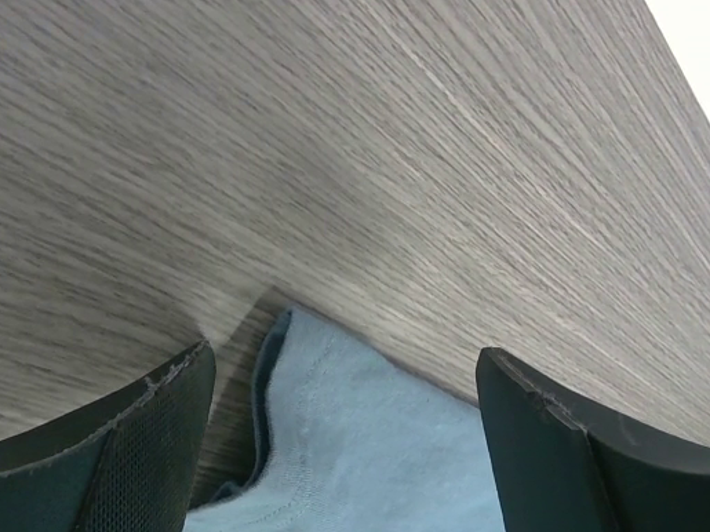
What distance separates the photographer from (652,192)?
239mm

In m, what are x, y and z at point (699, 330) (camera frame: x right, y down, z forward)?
(0.193, 0.036, 0.297)

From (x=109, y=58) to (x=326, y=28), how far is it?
0.055 m

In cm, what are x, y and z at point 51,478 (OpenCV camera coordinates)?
(-3.7, 2.6, 6.6)

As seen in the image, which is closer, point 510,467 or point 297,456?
point 510,467

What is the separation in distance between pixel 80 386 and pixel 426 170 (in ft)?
0.386

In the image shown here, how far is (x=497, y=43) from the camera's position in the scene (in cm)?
17.5

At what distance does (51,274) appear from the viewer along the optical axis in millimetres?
128

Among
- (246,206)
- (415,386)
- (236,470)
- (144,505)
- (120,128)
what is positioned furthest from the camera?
(415,386)

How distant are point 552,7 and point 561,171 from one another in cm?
5.7

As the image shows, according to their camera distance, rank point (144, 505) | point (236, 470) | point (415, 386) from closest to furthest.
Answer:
point (144, 505) → point (236, 470) → point (415, 386)

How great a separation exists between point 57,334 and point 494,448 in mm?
109

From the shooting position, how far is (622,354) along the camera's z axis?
0.263 meters

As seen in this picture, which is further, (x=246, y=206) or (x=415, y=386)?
(x=415, y=386)

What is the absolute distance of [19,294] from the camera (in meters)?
0.126

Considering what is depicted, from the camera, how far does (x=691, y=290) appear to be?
279 millimetres

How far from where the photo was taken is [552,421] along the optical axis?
0.090 meters

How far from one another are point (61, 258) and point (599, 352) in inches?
8.90

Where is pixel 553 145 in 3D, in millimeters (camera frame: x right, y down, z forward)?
(73, -44, 200)

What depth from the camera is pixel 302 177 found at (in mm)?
154

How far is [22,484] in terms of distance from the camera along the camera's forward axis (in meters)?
0.060

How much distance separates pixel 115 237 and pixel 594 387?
8.89 inches

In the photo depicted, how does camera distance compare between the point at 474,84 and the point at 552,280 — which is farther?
the point at 552,280
